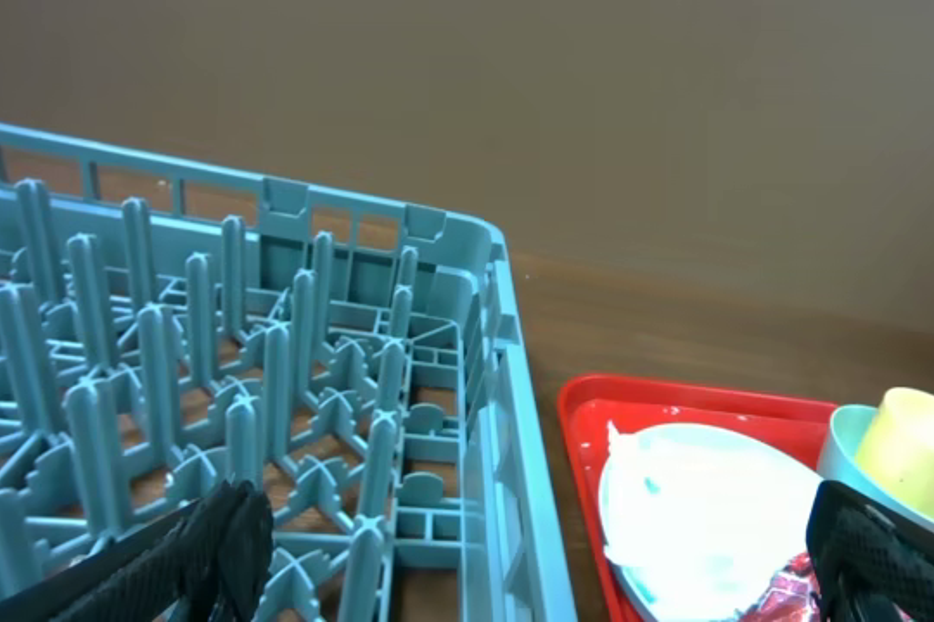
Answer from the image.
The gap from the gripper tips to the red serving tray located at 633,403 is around 0.345 metres.
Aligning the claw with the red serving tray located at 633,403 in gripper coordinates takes 0.072 metres to the right and 0.180 metres down.
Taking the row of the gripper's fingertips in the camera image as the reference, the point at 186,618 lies below it.
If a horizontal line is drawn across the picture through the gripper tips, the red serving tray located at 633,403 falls above it.
